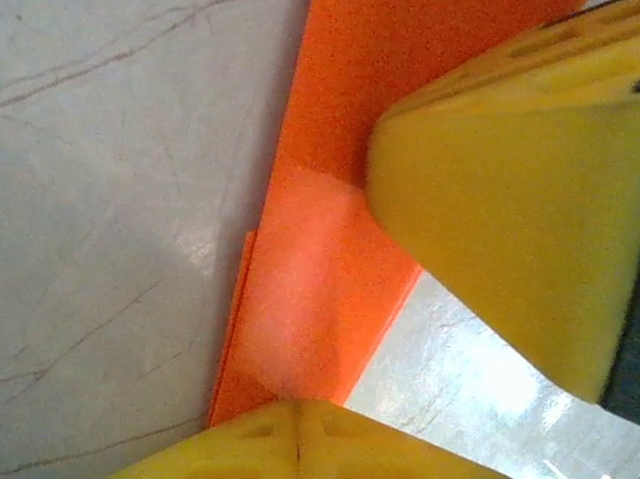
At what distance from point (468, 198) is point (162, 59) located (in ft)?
0.127

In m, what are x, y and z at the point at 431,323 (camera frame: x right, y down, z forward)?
(0.023, 0.017, 0.116)

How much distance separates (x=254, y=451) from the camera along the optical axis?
0.241ft

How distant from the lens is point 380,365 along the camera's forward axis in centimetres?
10.9

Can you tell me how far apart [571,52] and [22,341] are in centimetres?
7.5

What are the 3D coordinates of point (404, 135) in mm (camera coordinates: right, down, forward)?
(11, -14, 73)

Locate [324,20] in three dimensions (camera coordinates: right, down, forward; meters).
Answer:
(0.001, -0.028, 0.071)

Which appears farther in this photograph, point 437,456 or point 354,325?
point 354,325

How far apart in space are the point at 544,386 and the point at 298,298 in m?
0.117

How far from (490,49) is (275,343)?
58mm

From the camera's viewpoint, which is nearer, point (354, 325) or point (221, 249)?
point (221, 249)

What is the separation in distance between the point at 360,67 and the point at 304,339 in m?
0.042

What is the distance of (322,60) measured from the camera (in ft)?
0.240

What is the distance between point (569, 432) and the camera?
20.3cm

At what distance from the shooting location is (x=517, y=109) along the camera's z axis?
60mm

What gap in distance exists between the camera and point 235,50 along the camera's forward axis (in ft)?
0.216

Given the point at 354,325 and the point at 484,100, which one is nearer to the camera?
the point at 484,100

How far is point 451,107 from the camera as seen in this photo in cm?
6.9

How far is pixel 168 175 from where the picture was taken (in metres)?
0.065

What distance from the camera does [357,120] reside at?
80mm
